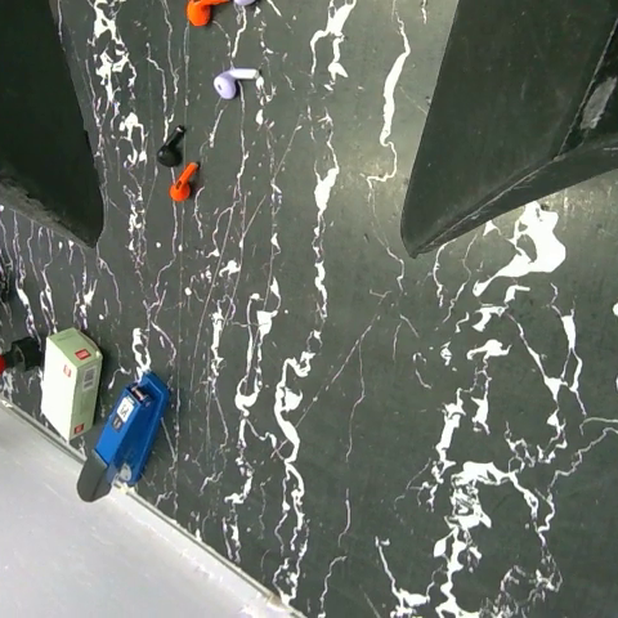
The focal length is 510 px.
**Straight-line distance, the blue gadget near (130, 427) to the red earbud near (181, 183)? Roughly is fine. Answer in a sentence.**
The blue gadget near (130, 427) and the red earbud near (181, 183) sit about 227 mm from each other.

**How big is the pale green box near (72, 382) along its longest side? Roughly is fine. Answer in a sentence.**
Taking its longest dimension, the pale green box near (72, 382) measures about 123 mm.

